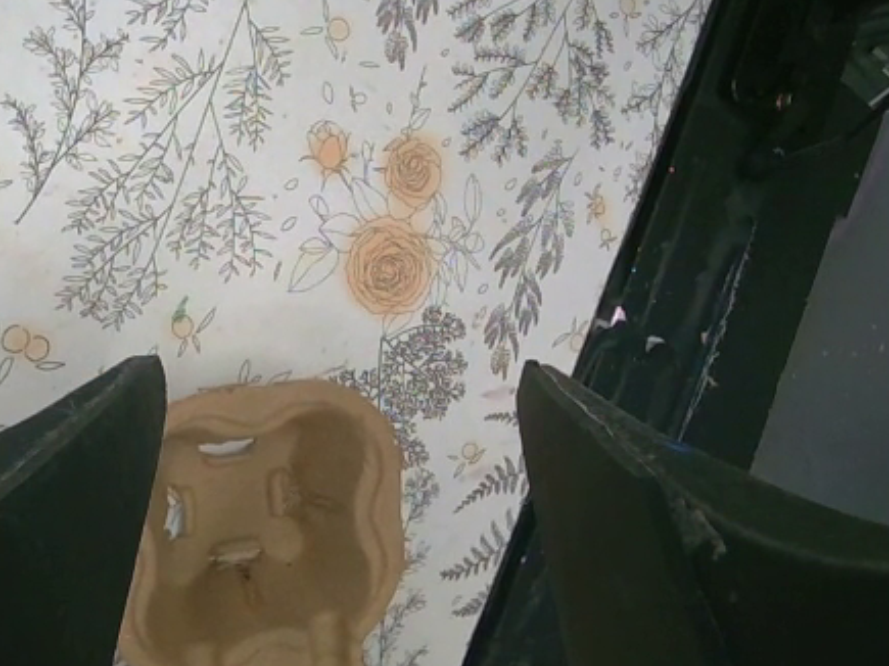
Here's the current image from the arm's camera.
The approach depth from the fingertips to the brown pulp cup carrier at [270, 560] is about 0.037 meters.
Laterally, the brown pulp cup carrier at [270, 560] lies away from the gripper tips by 0.030 meters left.
